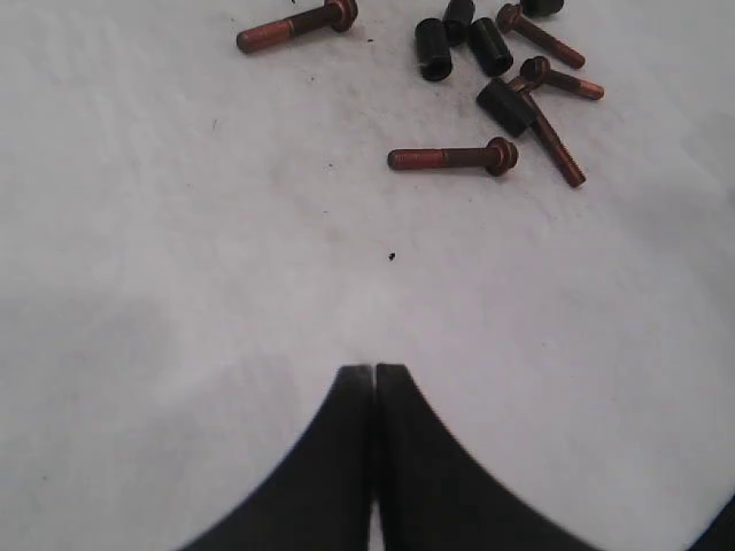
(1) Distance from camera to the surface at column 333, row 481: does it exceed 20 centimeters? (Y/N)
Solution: N
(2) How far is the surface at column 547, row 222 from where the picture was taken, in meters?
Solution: Approximately 0.30 meters.
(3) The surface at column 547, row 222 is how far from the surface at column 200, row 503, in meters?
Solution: Somewhere around 0.22 meters.
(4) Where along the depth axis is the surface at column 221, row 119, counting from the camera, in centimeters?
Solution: Estimated at 23 centimeters.
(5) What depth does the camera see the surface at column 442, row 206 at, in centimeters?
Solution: The camera is 27 centimeters from the surface at column 442, row 206.
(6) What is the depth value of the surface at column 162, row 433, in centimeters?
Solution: Roughly 16 centimeters.
